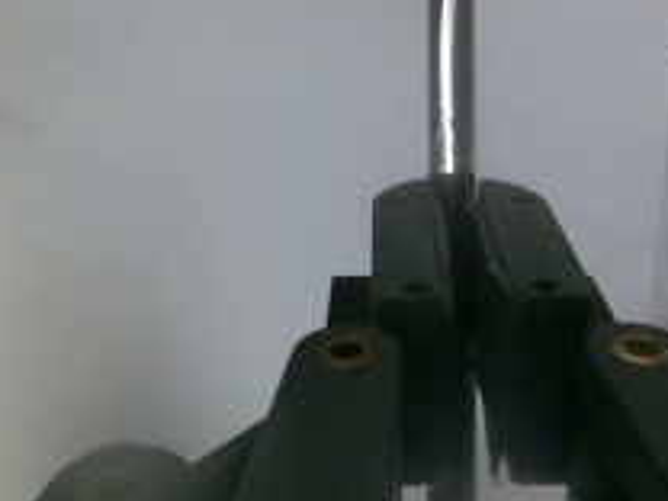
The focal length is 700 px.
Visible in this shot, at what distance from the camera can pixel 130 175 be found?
1.005 ft

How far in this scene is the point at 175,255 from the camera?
265mm

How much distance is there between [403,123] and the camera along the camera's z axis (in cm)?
28.6

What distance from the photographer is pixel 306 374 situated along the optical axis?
6.8 centimetres

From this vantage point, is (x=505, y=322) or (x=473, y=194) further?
(x=473, y=194)

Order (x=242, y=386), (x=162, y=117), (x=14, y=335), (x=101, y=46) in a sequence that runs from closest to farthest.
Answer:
(x=242, y=386) → (x=14, y=335) → (x=162, y=117) → (x=101, y=46)

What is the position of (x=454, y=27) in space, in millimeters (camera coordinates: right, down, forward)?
(18, -34, 102)

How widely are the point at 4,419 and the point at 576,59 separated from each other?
0.253 m

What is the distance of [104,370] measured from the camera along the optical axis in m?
0.235

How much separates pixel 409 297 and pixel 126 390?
0.171 meters

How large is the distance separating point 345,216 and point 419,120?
0.195 ft

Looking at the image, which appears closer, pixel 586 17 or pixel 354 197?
pixel 354 197

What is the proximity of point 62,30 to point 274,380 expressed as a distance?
0.303 m

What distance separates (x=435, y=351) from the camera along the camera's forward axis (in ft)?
0.259

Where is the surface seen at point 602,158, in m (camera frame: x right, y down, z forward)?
(0.097, -0.033, 0.244)

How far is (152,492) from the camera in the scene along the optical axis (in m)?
0.059

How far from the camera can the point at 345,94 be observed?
0.309m

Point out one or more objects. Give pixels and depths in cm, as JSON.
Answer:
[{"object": "brush", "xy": [448, 20], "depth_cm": 10.2}]
